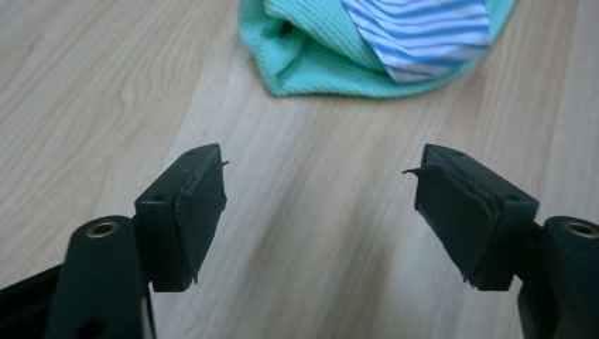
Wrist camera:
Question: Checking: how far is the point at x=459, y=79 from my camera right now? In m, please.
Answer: ~0.155 meters

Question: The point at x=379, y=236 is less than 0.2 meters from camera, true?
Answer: Yes

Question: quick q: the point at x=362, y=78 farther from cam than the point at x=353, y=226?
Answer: Yes

